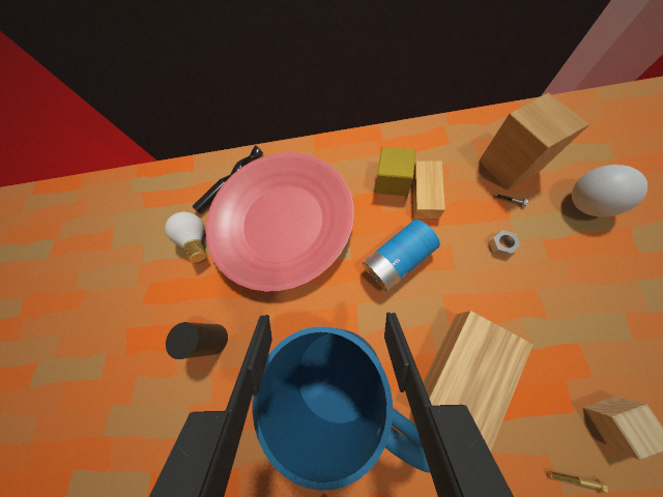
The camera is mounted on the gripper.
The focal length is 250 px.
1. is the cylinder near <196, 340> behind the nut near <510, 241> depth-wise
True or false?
False.
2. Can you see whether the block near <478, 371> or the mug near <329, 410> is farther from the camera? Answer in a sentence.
Of the block near <478, 371> and the mug near <329, 410>, the one sitting further away is the mug.
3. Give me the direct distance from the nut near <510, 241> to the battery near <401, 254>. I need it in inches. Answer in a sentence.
The Euclidean distance from the nut near <510, 241> to the battery near <401, 254> measures 4.2 in.
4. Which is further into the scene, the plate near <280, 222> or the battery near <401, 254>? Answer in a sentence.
Between the plate near <280, 222> and the battery near <401, 254>, the one lying at greater depth is the plate.
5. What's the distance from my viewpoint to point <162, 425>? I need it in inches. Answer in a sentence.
The estimated depth of point <162, 425> from the camera is 8.6 in.
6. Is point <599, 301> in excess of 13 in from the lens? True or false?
False.
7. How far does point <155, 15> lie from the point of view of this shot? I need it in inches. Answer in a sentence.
Point <155, 15> sits 17.8 in from the camera.
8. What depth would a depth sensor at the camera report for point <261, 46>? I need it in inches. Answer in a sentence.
The camera is separated from point <261, 46> by 20.2 in.
